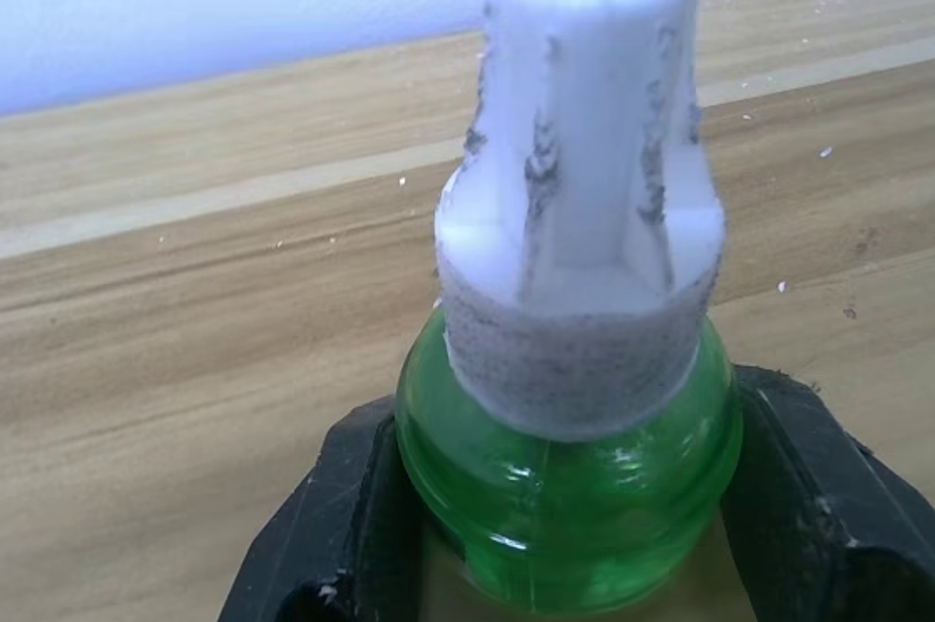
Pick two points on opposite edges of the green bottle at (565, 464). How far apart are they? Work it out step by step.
True size ≈ 3.8 cm
Opposite edges: (402, 457), (731, 473)
Size in pixels = √((731 − 402)² + (473 − 457)²) = 329 px
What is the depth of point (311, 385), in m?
0.114
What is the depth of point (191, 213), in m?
0.145
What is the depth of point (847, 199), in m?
0.138
